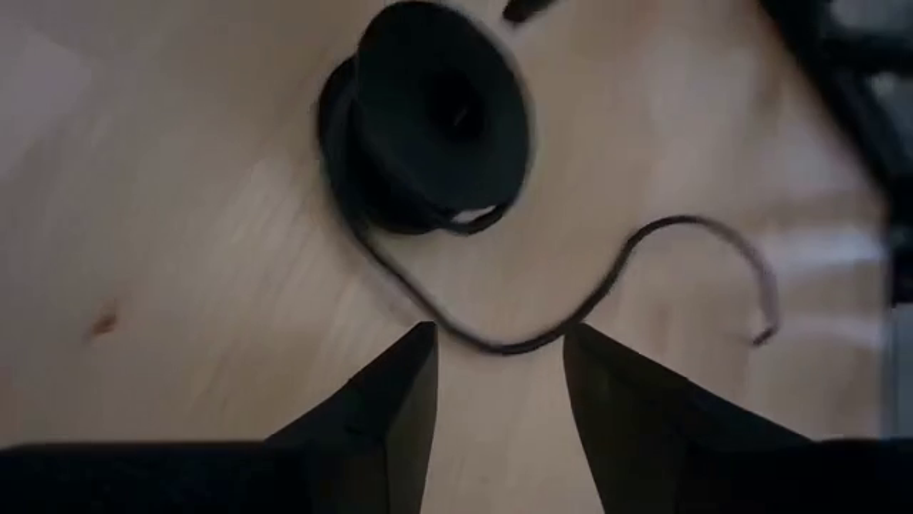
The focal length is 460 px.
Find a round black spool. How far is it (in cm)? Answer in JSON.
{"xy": [422, 122], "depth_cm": 14.0}
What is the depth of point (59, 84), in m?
0.12
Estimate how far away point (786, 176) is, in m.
0.36
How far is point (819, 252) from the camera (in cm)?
37.5
